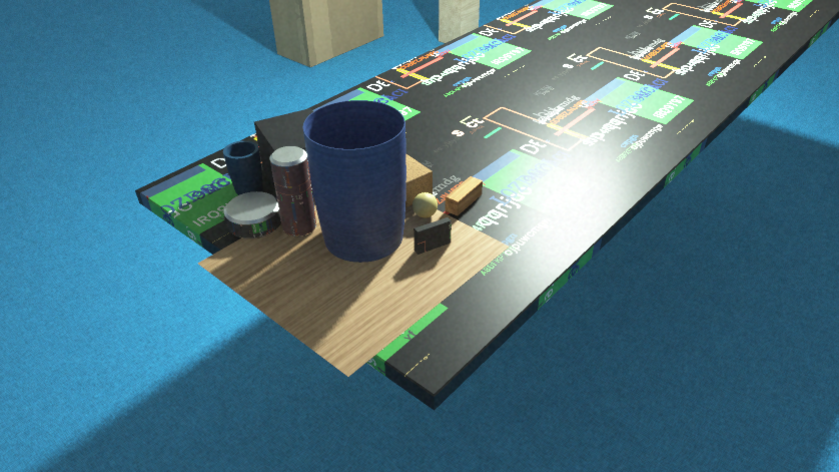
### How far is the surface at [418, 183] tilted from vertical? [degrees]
1°

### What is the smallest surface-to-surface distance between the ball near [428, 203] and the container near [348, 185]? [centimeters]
3 centimeters

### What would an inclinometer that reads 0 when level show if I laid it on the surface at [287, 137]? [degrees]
0°

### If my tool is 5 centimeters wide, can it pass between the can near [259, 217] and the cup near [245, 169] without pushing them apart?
No

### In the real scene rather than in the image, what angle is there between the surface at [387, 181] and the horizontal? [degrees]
89°

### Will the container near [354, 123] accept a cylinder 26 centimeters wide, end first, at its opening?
No

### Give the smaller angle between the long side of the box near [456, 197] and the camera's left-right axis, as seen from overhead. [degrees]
54°

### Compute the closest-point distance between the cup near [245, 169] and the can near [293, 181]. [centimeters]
10 centimeters

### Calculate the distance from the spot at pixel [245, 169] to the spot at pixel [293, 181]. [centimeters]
16 centimeters

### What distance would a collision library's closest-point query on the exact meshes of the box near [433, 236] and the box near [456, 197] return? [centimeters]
6 centimeters

